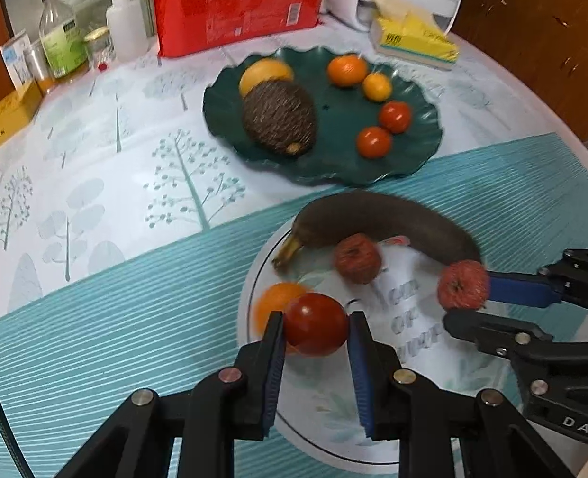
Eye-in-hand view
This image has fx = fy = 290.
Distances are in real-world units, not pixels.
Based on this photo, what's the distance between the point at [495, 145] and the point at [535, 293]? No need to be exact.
26 centimetres

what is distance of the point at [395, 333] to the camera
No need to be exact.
18 centimetres

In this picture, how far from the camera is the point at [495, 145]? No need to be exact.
29 centimetres

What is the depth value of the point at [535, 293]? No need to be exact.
12 centimetres

